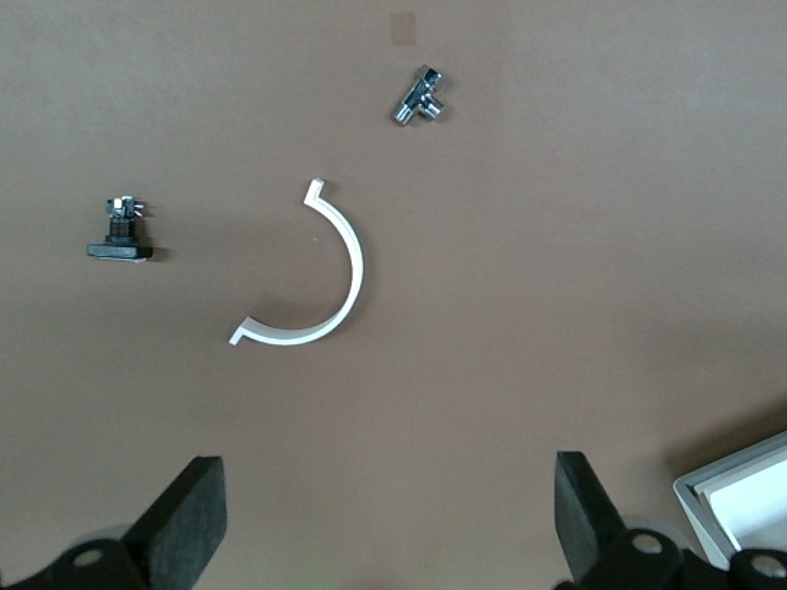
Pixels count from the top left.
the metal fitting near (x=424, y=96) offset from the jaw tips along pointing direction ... 38.5 centimetres
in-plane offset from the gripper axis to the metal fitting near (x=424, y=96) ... right 0.6 centimetres, up 18.0 centimetres
